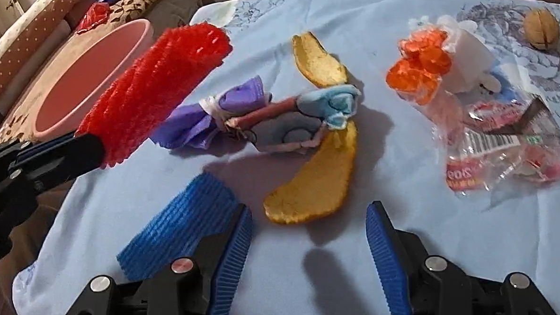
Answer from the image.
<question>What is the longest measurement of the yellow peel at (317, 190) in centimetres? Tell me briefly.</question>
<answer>I make the yellow peel at (317, 190) about 5.7 centimetres.</answer>
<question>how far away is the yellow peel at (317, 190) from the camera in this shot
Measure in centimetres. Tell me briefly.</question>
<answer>15.1 centimetres from the camera.</answer>
